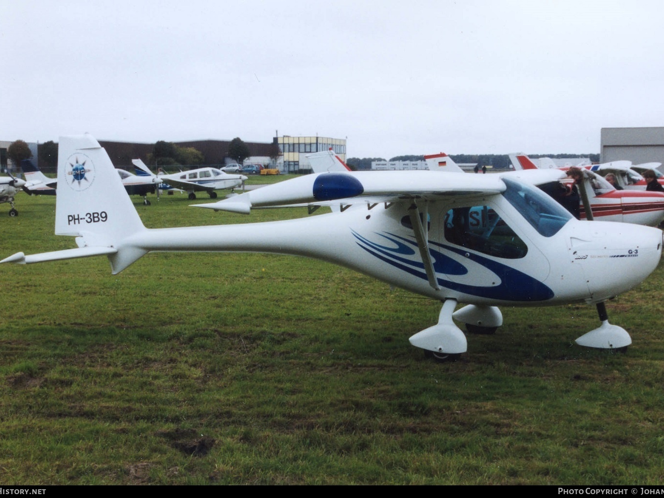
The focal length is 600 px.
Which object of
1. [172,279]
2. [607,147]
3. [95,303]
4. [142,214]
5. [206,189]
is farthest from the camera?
[607,147]

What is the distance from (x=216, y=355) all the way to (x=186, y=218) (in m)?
16.4

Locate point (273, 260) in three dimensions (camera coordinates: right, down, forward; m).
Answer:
(-1.30, 0.26, 13.50)

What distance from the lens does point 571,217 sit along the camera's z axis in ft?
21.5

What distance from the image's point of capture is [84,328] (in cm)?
800

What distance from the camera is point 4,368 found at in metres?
6.45

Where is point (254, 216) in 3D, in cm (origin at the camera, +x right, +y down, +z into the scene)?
(-276, -116, 2146)

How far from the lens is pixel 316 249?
7.15 m

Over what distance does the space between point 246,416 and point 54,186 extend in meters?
31.6

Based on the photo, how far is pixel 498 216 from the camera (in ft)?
21.0

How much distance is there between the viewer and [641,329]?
303 inches

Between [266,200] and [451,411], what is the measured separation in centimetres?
243

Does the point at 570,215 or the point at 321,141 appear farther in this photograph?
the point at 321,141

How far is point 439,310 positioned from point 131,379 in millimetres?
4647

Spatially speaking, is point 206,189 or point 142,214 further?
point 206,189

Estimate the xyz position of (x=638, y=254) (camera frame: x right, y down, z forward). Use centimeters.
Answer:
(310, 6, 603)

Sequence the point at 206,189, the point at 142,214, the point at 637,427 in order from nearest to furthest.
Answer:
the point at 637,427, the point at 142,214, the point at 206,189

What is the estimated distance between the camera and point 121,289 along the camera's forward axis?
34.1 feet

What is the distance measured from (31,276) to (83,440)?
7.80 m

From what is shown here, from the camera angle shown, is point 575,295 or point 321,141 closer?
point 575,295

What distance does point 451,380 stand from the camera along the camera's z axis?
19.8ft

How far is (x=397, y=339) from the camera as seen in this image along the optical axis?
7486 millimetres

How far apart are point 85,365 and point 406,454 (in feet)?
12.9
